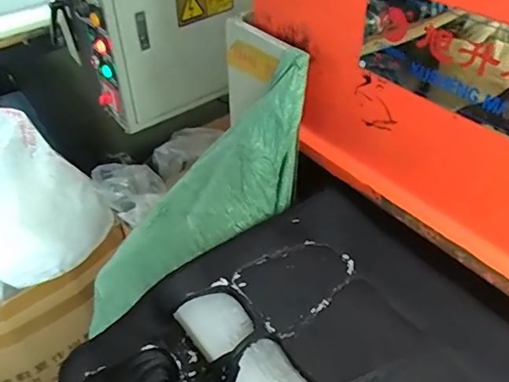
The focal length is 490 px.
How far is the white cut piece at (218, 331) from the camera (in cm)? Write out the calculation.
Edge pixels: (192, 298), (232, 350)
Physical size ≈ 8.0 cm
Size in the image = √((232 - 192)² + (350 - 298)²) = 66 px
Distance from the camera = focal length × physical size / size in the image = 490 × 8.0 / 66 = 59.4 cm
